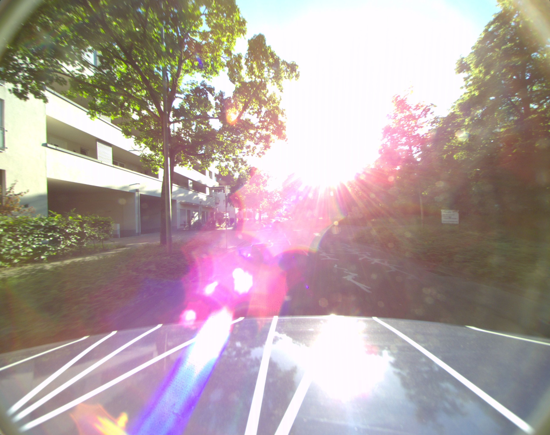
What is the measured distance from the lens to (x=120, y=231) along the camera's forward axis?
16.0 meters

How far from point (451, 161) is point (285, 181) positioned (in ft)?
68.1

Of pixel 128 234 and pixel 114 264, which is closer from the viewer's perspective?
pixel 114 264

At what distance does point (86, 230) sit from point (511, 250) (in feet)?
47.6

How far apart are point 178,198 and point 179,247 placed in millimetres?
17645

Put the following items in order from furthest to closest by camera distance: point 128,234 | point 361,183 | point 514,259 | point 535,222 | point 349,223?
1. point 361,183
2. point 349,223
3. point 128,234
4. point 535,222
5. point 514,259

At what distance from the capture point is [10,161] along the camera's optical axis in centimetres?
856

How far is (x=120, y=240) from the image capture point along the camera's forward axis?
44.1ft

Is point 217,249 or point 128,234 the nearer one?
point 217,249

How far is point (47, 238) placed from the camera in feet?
21.5

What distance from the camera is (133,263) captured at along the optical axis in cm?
516

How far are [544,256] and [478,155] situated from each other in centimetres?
816

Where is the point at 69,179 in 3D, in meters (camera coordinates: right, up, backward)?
(-11.75, 2.30, -10.97)

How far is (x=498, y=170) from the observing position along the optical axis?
856cm

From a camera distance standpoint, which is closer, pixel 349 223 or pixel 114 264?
pixel 114 264

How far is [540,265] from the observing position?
4263mm

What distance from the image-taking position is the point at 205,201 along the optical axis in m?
30.6

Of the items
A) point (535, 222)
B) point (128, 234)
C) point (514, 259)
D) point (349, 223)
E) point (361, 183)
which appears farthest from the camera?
point (361, 183)

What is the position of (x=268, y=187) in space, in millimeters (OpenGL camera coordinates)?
(-1767, 7242, -43222)

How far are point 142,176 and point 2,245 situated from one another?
12.7 meters

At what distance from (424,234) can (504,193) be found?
4.79m

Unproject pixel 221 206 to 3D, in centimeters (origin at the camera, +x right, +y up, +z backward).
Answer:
(-1477, 365, -5188)

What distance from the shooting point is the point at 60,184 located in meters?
11.2
